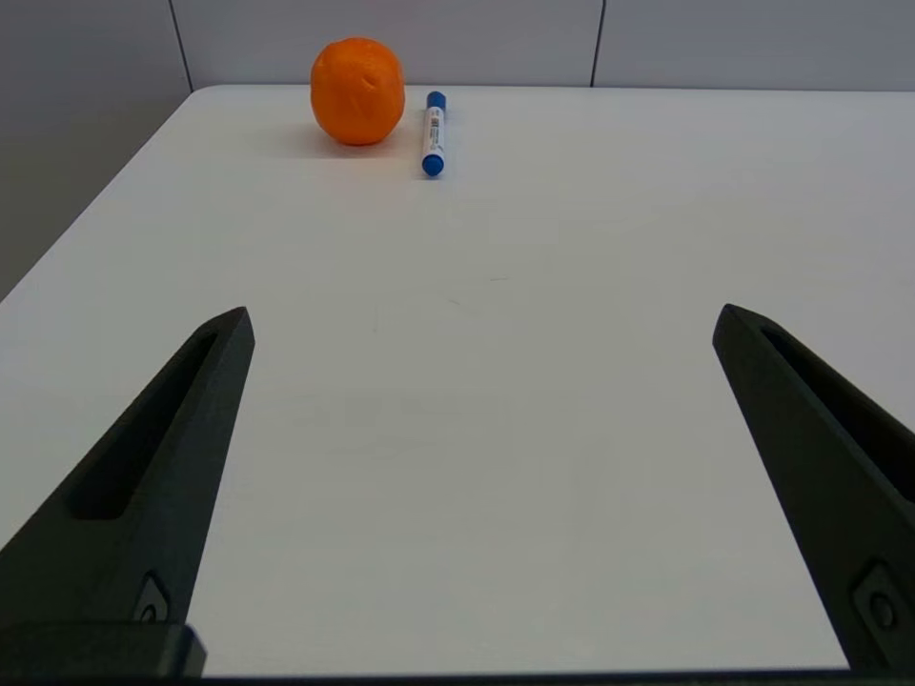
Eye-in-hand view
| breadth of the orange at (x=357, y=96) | 0.069 m |
